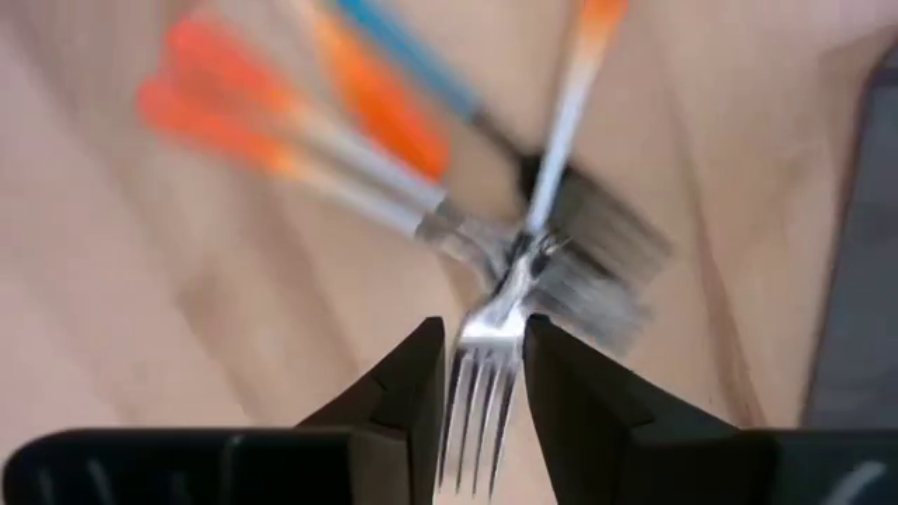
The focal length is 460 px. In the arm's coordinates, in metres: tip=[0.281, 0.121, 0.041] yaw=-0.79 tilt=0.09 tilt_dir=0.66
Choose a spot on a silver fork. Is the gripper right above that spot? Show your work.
Silver fork: at (494, 324)
Going straight down, the gripper lands at: (475, 269)
Error right in the picture ≈ 0.006 m
Error up in the picture ≈ -0.020 m
Picture right, in the arm's axes = (cos(yaw), sin(yaw)) = (cos(-0.79), sin(-0.79)) = (0.704, -0.710)
Picture up, in the arm's axes = (-sin(yaw), cos(yaw)) = (0.710, 0.704)
Move = error right · picture right + error up · picture up = 0.006 · (0.704, -0.710) + (-0.020) · (0.710, 0.704) = (-0.010, -0.018) m
Goal = tip + move = (0.281, 0.121) + (-0.010, -0.018) = (0.271, 0.103) m
Distance to move = √((-0.010)² + (-0.018)²) = 0.021 m
Lined up (within 0.02 m)? 0.021 ≥ 0.02, so no
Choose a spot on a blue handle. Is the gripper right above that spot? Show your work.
Blue handle: at (400, 48)
Going straight down, the gripper lands at: (475, 269)
Error right in the picture ≈ -0.025 m
Error up in the picture ≈ 0.071 m
Picture right, in the arm's axes = (cos(yaw), sin(yaw)) = (cos(-0.79), sin(-0.79)) = (0.704, -0.710)
Picture up, in the arm's axes = (-sin(yaw), cos(yaw)) = (0.710, 0.704)
Move = error right · picture right + error up · picture up = -0.025 · (0.704, -0.710) + 0.071 · (0.710, 0.704) = (0.033, 0.068) m
Goal = tip + move = (0.281, 0.121) + (0.033, 0.068) = (0.314, 0.189) m
Distance to move = √(0.033² + 0.068²) = 0.076 m
Lined up (within 0.02 m)? 0.076 ≥ 0.02, so no
